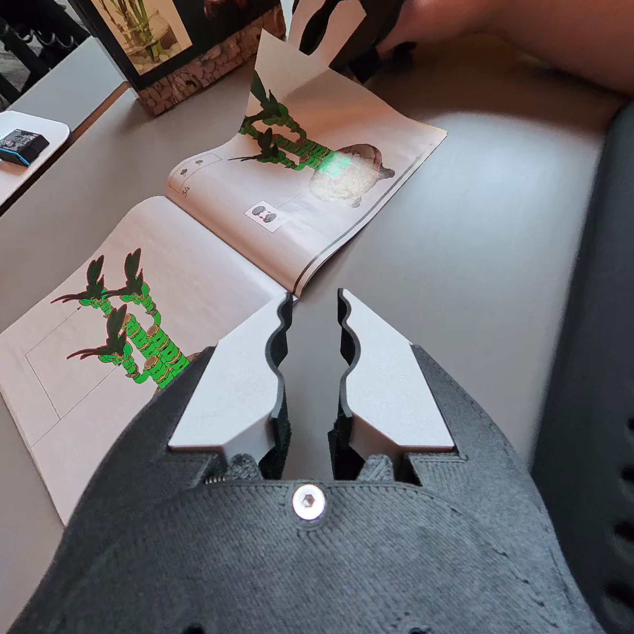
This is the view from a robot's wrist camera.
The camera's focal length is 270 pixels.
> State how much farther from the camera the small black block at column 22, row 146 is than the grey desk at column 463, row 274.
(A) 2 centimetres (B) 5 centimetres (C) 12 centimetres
C
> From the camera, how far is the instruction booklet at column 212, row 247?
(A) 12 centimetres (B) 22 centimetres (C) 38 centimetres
B
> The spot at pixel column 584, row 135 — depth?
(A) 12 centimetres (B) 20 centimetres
B
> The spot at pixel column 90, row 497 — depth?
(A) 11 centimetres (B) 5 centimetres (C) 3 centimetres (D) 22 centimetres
B
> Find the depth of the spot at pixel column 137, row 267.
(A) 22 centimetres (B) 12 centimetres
A
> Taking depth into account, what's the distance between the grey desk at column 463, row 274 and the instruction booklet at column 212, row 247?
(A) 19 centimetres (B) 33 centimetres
A
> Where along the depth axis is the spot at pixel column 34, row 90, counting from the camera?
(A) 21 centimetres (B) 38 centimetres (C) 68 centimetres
B
